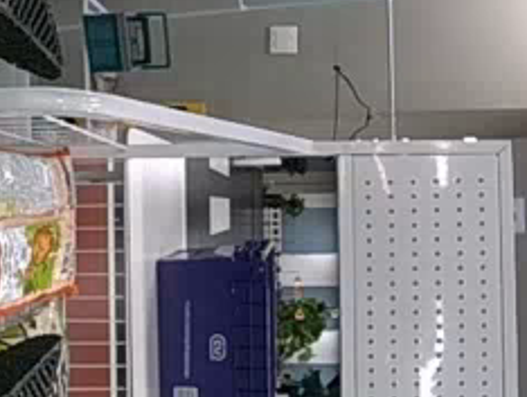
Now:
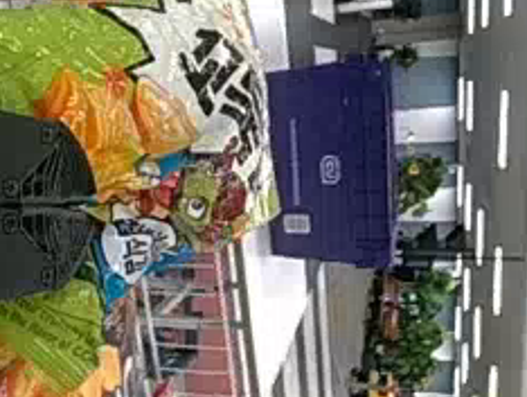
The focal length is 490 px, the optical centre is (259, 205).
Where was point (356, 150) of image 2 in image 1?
[241, 332]
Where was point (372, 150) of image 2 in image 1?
[255, 332]
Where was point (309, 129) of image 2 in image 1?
[201, 311]
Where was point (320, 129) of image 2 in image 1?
[210, 311]
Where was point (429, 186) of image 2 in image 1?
[313, 330]
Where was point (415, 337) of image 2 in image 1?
out of view
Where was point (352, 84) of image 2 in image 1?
[239, 276]
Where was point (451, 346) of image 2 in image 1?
out of view
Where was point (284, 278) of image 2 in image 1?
out of view
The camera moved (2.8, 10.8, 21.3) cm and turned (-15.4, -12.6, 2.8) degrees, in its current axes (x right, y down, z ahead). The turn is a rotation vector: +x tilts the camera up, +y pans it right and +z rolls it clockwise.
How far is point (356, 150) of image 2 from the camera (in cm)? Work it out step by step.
In image 1: (241, 332)
Lens distortion: small
Corrected for the turn = (241, 332) rotated by (15.4, 12.6, -2.8) degrees = (352, 196)
Disparity in y = 196 - 150 = 46 px
Pixels from centre = 196 - 205 = -9 px
Depth = (focal length * move down - pixels from centre * move ahead) / disparity = (490 * 10.8 - (-9) * 21.3) / 46 = (5292 - (-191.7)) / 46 = 5483.7 / 46 = 119.2 cm
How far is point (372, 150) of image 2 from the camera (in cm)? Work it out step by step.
In image 1: (255, 332)
Lens distortion: small
Corrected for the turn = (255, 332) rotated by (15.4, 12.6, -2.8) degrees = (366, 196)
Disparity in y = 196 - 150 = 46 px
Pixels from centre = 196 - 205 = -9 px
Depth = (focal length * move down - pixels from centre * move ahead) / disparity = (490 * 10.8 - (-9) * 21.3) / 46 = (5292 - (-191.7)) / 46 = 5483.7 / 46 = 119.2 cm
